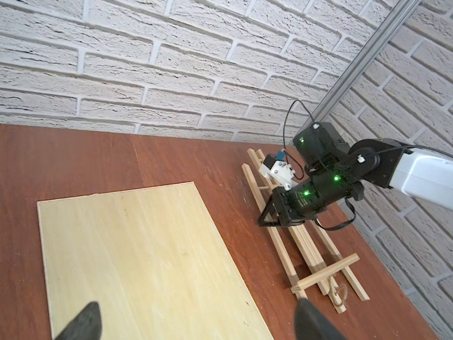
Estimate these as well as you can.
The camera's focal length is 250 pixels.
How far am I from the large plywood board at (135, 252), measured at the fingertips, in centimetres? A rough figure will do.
Approx. 35 cm.
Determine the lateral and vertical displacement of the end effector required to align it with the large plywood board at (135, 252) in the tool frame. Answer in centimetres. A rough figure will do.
Left: 11 cm; down: 22 cm.
